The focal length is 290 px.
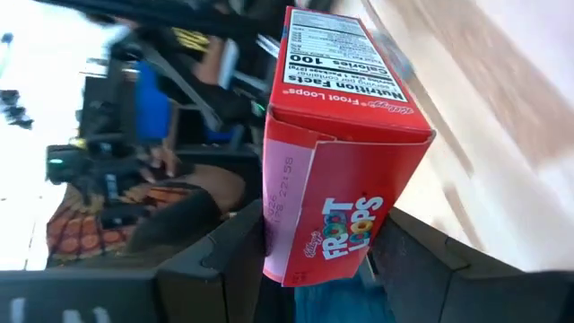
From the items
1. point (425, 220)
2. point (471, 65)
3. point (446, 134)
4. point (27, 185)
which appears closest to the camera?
point (471, 65)

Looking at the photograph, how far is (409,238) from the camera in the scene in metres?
0.074

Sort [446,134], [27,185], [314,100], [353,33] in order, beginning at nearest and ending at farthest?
[314,100], [353,33], [446,134], [27,185]

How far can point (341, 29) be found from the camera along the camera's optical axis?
0.135 m

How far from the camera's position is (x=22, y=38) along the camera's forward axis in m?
2.637

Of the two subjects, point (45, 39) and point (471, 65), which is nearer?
point (471, 65)

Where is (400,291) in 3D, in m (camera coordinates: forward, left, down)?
(0.078, -0.030, 0.035)

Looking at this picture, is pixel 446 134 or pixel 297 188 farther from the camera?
pixel 446 134

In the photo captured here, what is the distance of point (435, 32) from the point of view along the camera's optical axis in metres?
0.332

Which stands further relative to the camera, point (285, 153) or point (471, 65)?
point (471, 65)

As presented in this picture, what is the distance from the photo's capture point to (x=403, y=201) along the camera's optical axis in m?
0.376

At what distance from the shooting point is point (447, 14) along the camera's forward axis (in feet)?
1.043

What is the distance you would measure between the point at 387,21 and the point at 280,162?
15.86 inches

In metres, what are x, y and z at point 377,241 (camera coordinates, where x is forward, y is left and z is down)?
(0.092, -0.028, 0.025)

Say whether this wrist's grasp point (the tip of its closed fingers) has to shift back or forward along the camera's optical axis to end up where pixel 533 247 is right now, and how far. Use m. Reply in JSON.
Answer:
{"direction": "forward", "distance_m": 0.138}

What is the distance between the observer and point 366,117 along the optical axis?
0.235 feet

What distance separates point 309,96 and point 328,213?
3.5 centimetres

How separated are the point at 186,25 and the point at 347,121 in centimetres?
50.6

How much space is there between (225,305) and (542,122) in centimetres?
29.5

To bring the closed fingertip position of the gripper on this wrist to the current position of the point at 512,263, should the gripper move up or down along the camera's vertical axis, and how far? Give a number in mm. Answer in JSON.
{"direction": "down", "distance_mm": 72}

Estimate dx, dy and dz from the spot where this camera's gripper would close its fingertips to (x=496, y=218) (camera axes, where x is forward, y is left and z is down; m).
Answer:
(0.164, -0.186, 0.034)

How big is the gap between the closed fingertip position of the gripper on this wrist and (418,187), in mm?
286

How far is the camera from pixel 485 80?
0.282 metres

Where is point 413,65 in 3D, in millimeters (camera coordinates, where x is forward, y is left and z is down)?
(361, -153, -122)

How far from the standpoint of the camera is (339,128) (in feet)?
0.232

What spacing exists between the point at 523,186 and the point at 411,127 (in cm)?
25.4
